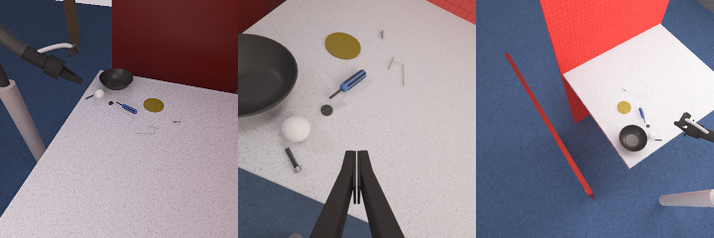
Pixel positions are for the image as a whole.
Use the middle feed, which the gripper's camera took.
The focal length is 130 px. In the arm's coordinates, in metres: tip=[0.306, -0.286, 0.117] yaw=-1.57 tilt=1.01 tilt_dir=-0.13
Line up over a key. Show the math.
Key: at (330, 108)
Going straight down, the gripper lands at: (339, 169)
Error right in the image ≈ -0.024 m
Error up in the image ≈ 0.112 m
Image right, in the arm's axes = (cos(yaw), sin(yaw)) = (cos(-1.57), sin(-1.57)) = (0.001, -1.000)
Image up, in the arm's axes = (-sin(yaw), cos(yaw)) = (1.000, 0.001)
Move = error right * image right + error up * image up = -0.024 * (0.001, -1.000) + 0.112 * (1.000, 0.001) = (0.112, 0.024) m
Target = tip + move = (0.306, -0.286) + (0.112, 0.024) = (0.418, -0.262) m
Length of the move = sqrt(0.112^2 + 0.024^2) = 0.115 m
Already lined up (within 0.02 m)? 0.115 >= 0.02, so no
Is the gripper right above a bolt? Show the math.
Bolt: at (293, 160)
Going straight down, the gripper lands at: (339, 169)
Error right in the image ≈ -0.073 m
Error up in the image ≈ 0.011 m
Image right, in the arm's axes = (cos(yaw), sin(yaw)) = (cos(-1.57), sin(-1.57)) = (0.001, -1.000)
Image up, in the arm's axes = (-sin(yaw), cos(yaw)) = (1.000, 0.001)
Move = error right * image right + error up * image up = -0.073 * (0.001, -1.000) + 0.011 * (1.000, 0.001) = (0.011, 0.073) m
Target = tip + move = (0.306, -0.286) + (0.011, 0.073) = (0.317, -0.213) m
Length of the move = sqrt(0.011^2 + 0.073^2) = 0.074 m
Lined up (within 0.02 m)? 0.074 >= 0.02, so no
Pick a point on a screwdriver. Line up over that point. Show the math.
Screwdriver: at (350, 82)
Going straight down, the gripper lands at: (339, 169)
Error right in the image ≈ 0.013 m
Error up in the image ≈ 0.171 m
Image right, in the arm's axes = (cos(yaw), sin(yaw)) = (cos(-1.57), sin(-1.57)) = (0.001, -1.000)
Image up, in the arm's axes = (-sin(yaw), cos(yaw)) = (1.000, 0.001)
Move = error right * image right + error up * image up = 0.013 * (0.001, -1.000) + 0.171 * (1.000, 0.001) = (0.171, -0.013) m
Target = tip + move = (0.306, -0.286) + (0.171, -0.013) = (0.477, -0.299) m
Length of the move = sqrt(0.171^2 + (-0.013)^2) = 0.171 m
Already lined up (within 0.02 m)? 0.171 >= 0.02, so no
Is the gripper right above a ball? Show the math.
Ball: at (295, 128)
Going straight down, the gripper lands at: (339, 169)
Error right in the image ≈ -0.071 m
Error up in the image ≈ 0.054 m
Image right, in the arm's axes = (cos(yaw), sin(yaw)) = (cos(-1.57), sin(-1.57)) = (0.001, -1.000)
Image up, in the arm's axes = (-sin(yaw), cos(yaw)) = (1.000, 0.001)
Move = error right * image right + error up * image up = -0.071 * (0.001, -1.000) + 0.054 * (1.000, 0.001) = (0.054, 0.071) m
Target = tip + move = (0.306, -0.286) + (0.054, 0.071) = (0.360, -0.215) m
Length of the move = sqrt(0.054^2 + 0.071^2) = 0.089 m
Lined up (within 0.02 m)? 0.089 >= 0.02, so no
